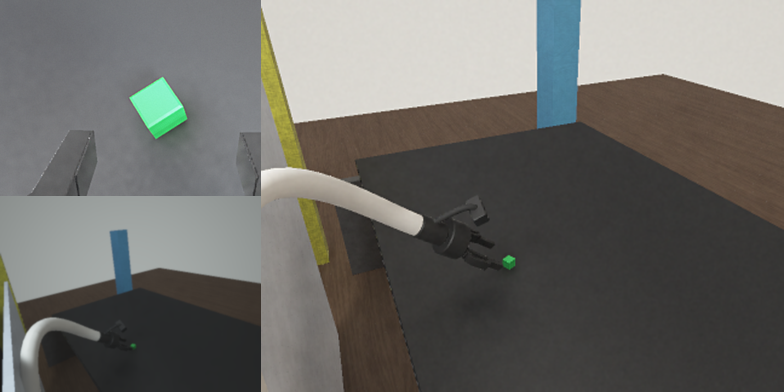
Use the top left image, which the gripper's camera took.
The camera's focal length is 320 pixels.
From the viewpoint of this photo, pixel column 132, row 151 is 19.0 centimetres away.
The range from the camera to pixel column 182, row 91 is 19.7 centimetres.
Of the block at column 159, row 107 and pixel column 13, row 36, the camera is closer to the block at column 159, row 107.
